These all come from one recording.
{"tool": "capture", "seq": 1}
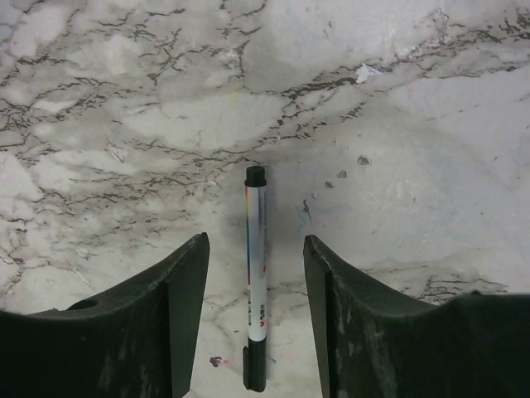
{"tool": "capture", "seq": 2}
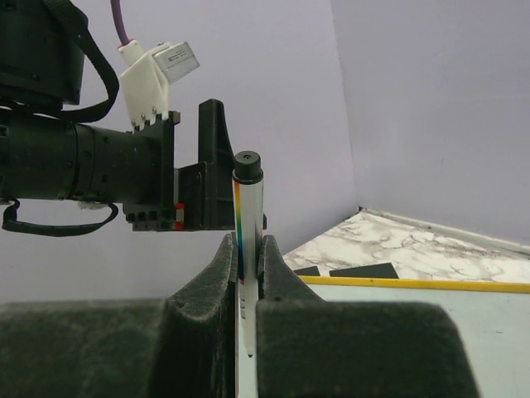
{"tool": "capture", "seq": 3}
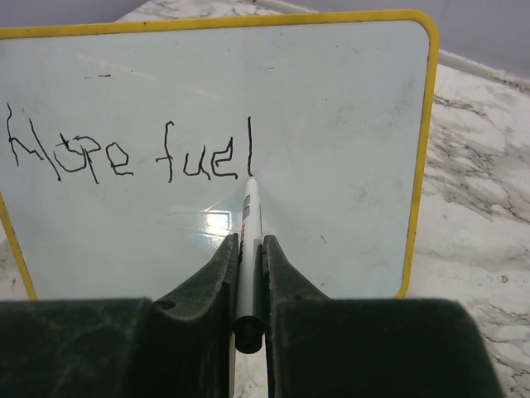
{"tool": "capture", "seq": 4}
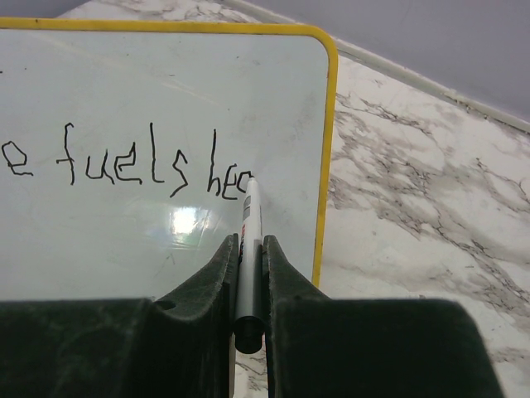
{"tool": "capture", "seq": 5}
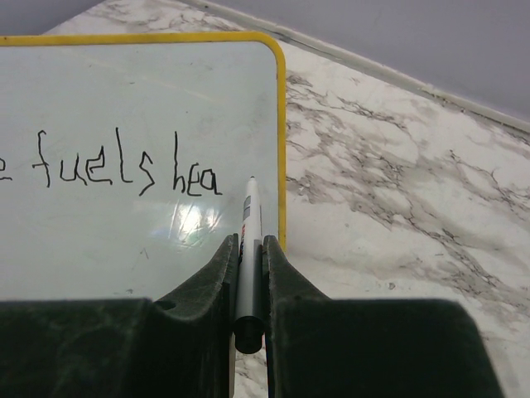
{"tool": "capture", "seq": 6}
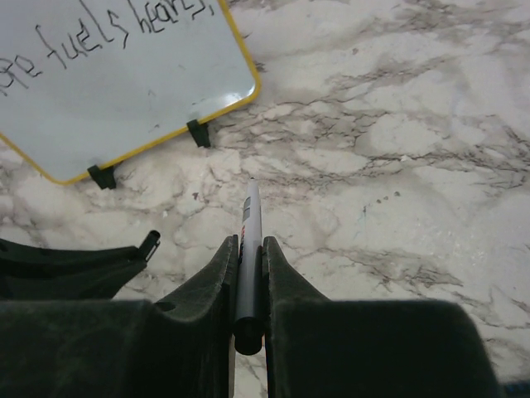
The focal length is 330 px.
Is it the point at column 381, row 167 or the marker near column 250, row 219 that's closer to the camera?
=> The marker near column 250, row 219
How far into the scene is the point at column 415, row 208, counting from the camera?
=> 31.7 cm
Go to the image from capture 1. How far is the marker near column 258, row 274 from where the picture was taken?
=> 16.9 cm
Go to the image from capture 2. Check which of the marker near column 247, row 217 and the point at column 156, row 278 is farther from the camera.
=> The point at column 156, row 278
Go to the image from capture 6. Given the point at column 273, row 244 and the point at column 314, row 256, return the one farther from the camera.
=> The point at column 314, row 256
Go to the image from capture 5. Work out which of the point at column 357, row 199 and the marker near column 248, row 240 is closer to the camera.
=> The marker near column 248, row 240
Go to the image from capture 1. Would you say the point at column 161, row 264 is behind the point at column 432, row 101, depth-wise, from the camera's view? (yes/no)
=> No
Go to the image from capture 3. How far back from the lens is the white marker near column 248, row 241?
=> 14.0 cm
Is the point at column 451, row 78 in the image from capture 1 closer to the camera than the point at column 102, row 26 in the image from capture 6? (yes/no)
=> Yes
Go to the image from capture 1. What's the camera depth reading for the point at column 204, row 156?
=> 15.7 cm
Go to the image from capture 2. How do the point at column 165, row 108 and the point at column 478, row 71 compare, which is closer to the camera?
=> The point at column 165, row 108
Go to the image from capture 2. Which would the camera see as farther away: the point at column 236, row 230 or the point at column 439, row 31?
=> The point at column 439, row 31
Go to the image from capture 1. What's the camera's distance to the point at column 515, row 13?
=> 12.1 cm
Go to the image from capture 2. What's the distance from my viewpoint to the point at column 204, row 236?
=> 59.1 cm
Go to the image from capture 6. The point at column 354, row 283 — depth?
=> 32.2 cm
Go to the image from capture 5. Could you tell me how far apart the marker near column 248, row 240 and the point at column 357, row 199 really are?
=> 24.7 cm
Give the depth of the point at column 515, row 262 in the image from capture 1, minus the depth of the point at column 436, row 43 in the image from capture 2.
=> -36.9 cm
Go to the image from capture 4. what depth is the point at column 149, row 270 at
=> 24.0 cm
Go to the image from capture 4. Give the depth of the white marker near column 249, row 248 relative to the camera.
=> 13.2 cm
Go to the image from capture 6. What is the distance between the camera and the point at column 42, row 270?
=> 23.0 cm
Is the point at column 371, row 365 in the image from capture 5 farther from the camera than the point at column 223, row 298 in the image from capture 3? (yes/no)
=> No
